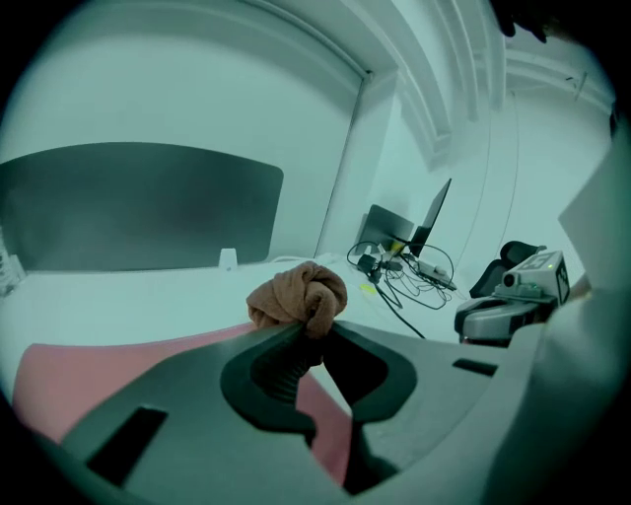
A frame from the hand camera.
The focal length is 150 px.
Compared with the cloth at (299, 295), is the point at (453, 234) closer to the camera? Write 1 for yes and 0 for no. 0
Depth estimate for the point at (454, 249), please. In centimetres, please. 111.2
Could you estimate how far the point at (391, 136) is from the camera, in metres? 0.586
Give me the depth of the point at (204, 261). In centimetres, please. 28.5
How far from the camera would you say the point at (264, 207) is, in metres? 0.321
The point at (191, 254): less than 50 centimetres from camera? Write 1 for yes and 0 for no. 1
